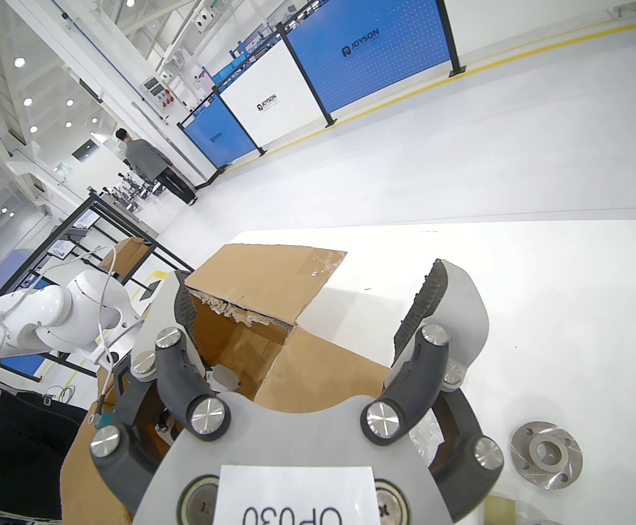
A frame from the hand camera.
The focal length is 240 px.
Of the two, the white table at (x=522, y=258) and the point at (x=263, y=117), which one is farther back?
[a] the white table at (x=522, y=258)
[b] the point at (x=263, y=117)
b

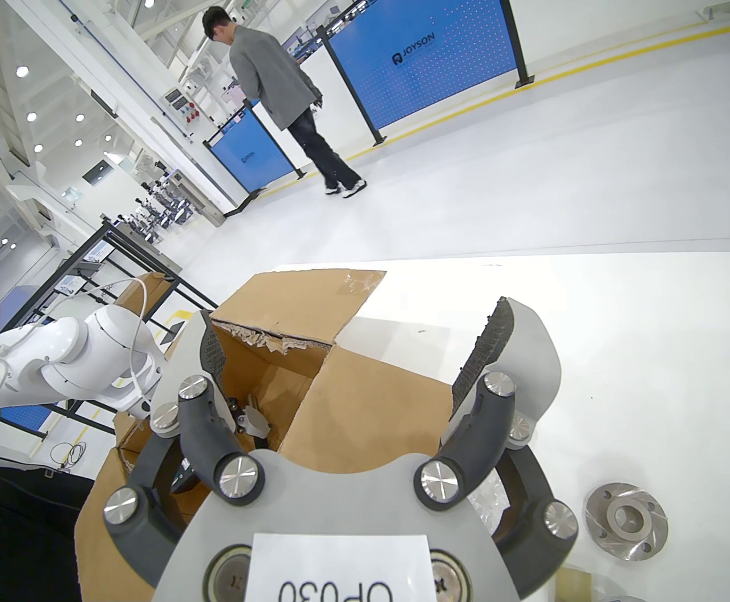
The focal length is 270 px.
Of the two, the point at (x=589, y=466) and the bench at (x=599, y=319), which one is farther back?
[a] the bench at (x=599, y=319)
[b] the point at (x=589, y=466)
a

